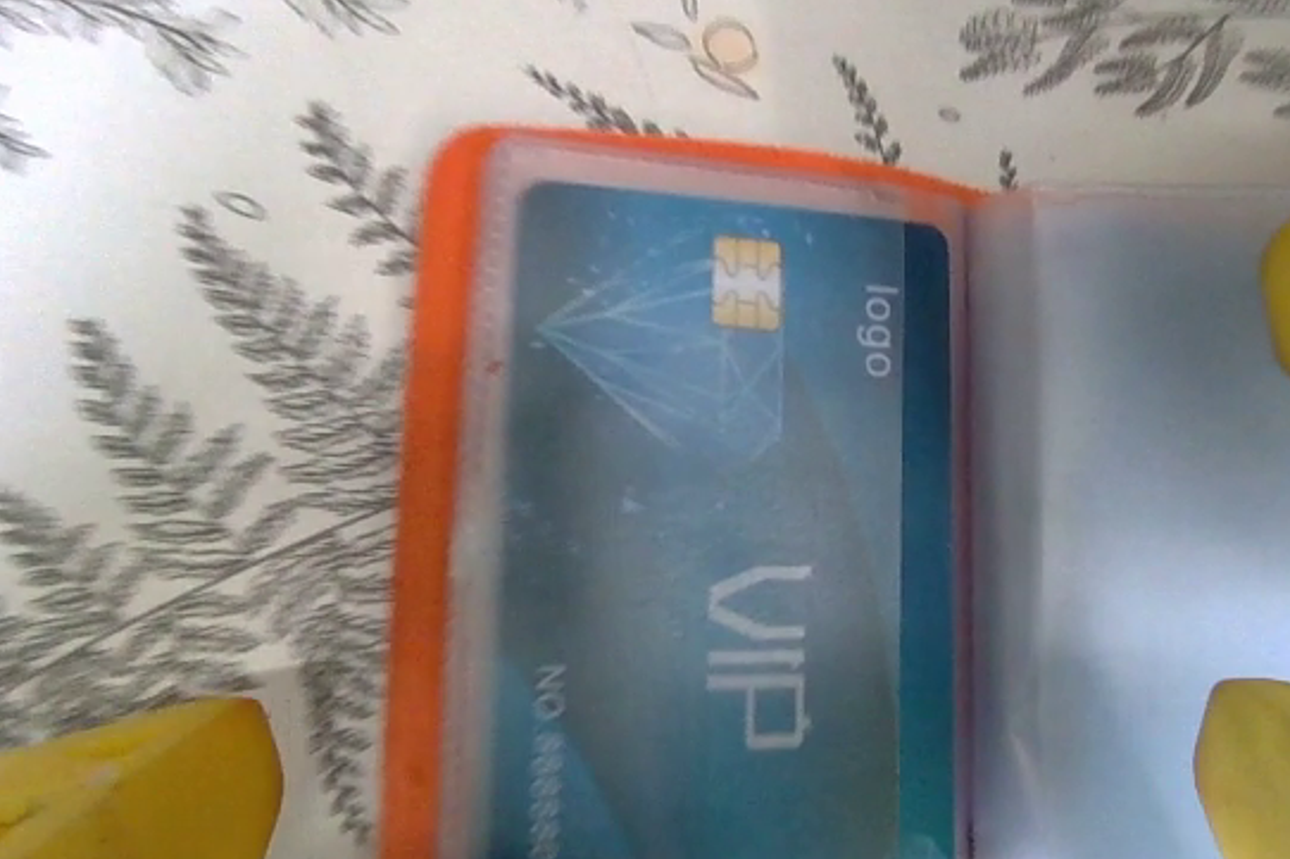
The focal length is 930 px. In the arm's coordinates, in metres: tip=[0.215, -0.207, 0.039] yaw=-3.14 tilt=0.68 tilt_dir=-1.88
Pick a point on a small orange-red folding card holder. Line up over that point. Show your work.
Small orange-red folding card holder: pixel (436, 538)
Going straight down, the gripper lands at: (710, 718)
Gap right in the picture ≈ -0.031 m
Gap up in the picture ≈ 0.021 m
Picture right, in the arm's axes = (cos(yaw), sin(yaw)) = (cos(-3.14), sin(-3.14)) = (-1.000, -0.002)
Picture up, in the arm's axes = (-sin(yaw), cos(yaw)) = (0.002, -1.000)
Move = gap right × picture right + gap up × picture up = -0.031 × (-1.000, -0.002) + 0.021 × (0.002, -1.000) = (0.031, -0.021) m
New position = tip + move = (0.215, -0.207) + (0.031, -0.021) = (0.246, -0.228) m
Length of the move = √(0.031² + (-0.021)²) = 0.037 m
Lined up before moving (within 0.02 m)? 0.037 ≥ 0.02, so no
